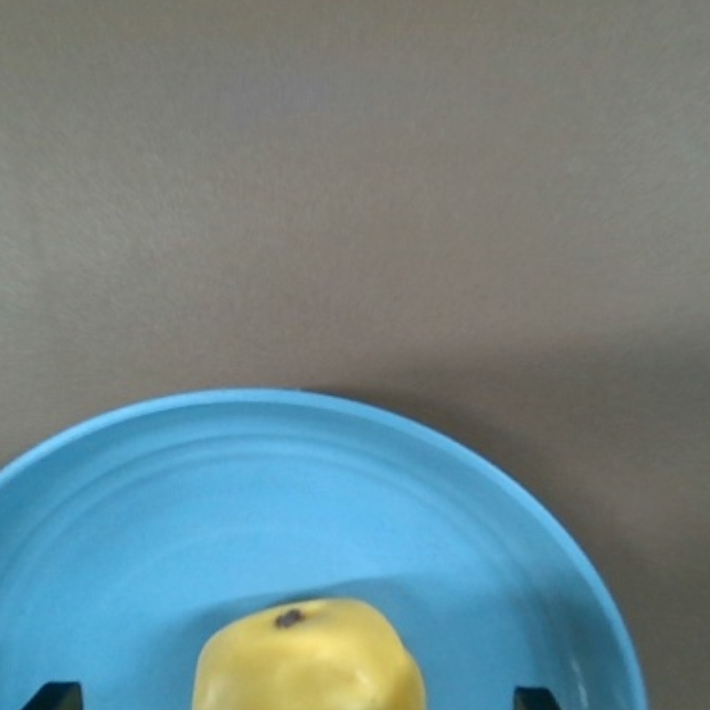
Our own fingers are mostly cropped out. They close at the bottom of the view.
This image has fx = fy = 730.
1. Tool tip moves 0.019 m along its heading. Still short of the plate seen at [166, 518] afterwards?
Yes.
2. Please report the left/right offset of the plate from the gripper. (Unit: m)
Left 0.038 m.
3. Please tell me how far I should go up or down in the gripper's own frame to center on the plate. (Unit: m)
Up 0.035 m.
